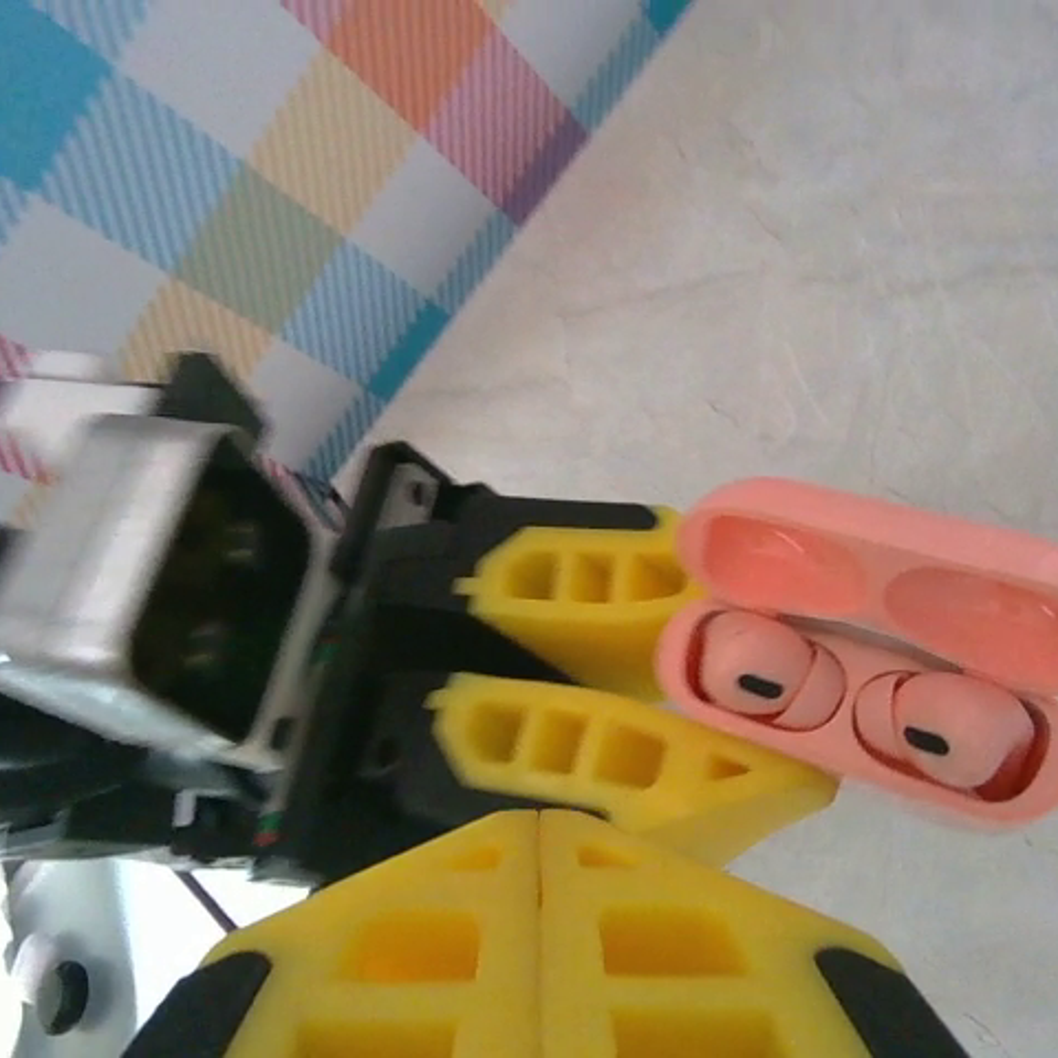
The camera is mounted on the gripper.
<question>A point one quarter of the way from the lid toward the salmon-pink earbud located at (759,671) lies on which side of the lid, left or right?
A) left
B) right</question>
<answer>A)</answer>
<question>If someone blew on the salmon charging case located at (895,594) from the side facing the middle of the photo, which way would it drift in the image, left or right?
A) right
B) left</question>
<answer>A)</answer>
<question>If the salmon-pink earbud located at (759,671) and the salmon charging case located at (895,594) were each packed in a box cut exactly to size, which box would the salmon-pink earbud located at (759,671) go into, the smaller box or the bigger box?
A) the smaller box
B) the bigger box</question>
<answer>A)</answer>
<question>Which way should a wrist camera swing, right or left, to re-center its view from the salmon-pink earbud located at (759,671) to the lid?
A) right
B) left</question>
<answer>A)</answer>
<question>A slot cut to match the width of the salmon charging case located at (895,594) is used for the salmon-pink earbud located at (759,671). Is the slot too wide or too narrow for it?
A) too wide
B) too narrow</question>
<answer>A)</answer>
